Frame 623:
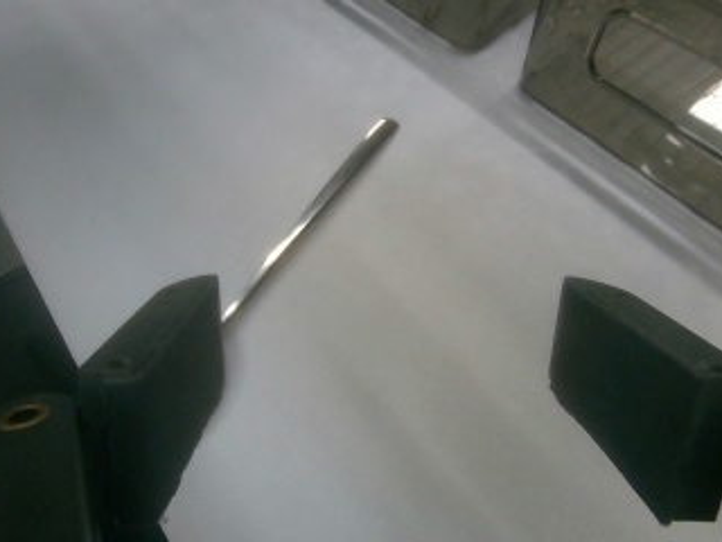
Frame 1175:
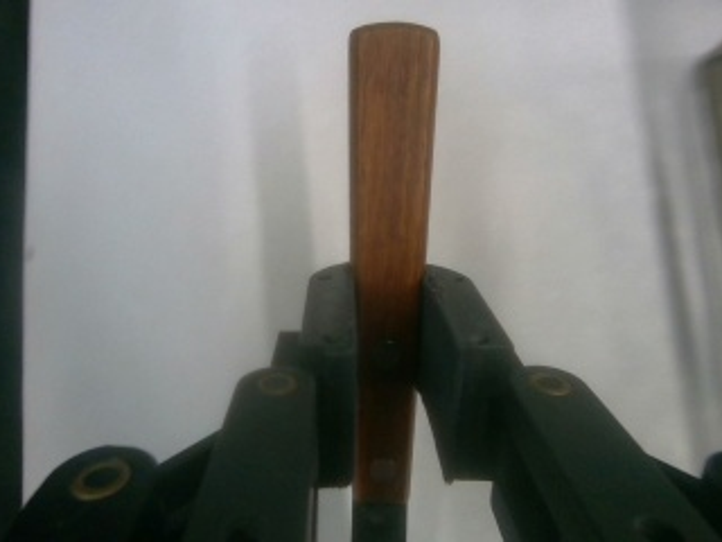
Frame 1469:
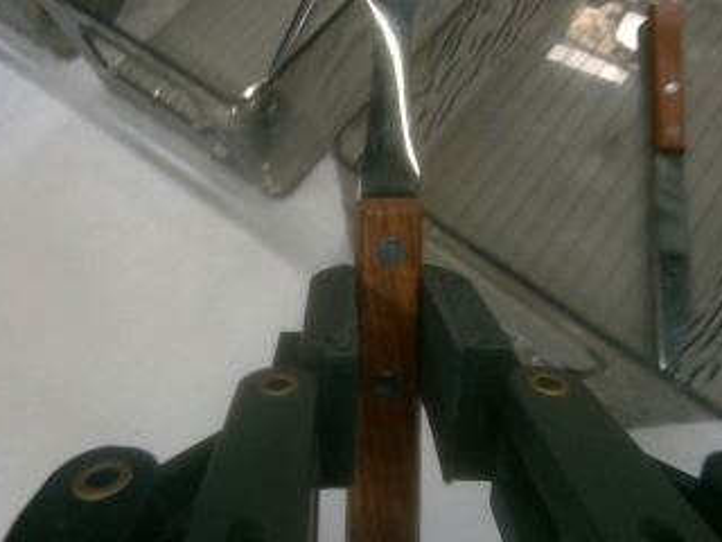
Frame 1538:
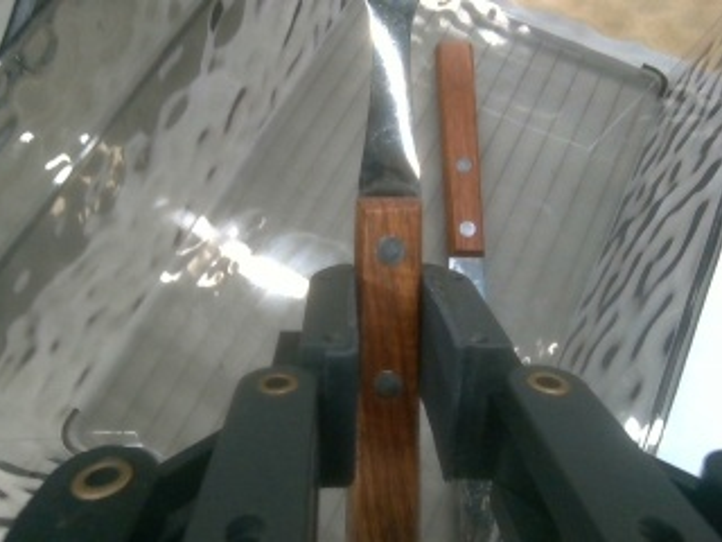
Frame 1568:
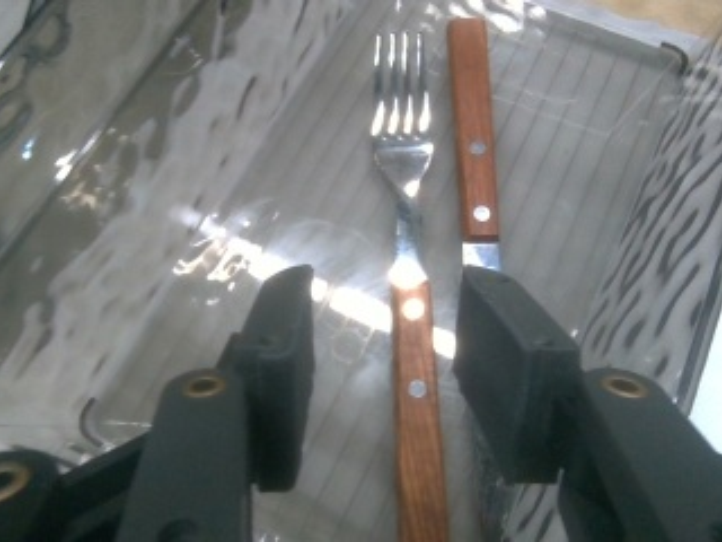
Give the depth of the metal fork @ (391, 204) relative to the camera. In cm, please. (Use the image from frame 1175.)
~8.2 cm

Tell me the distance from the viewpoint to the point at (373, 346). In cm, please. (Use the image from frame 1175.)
~9.0 cm

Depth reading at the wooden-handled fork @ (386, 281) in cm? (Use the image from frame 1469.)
~8.3 cm

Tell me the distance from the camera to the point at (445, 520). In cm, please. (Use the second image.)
~15.8 cm

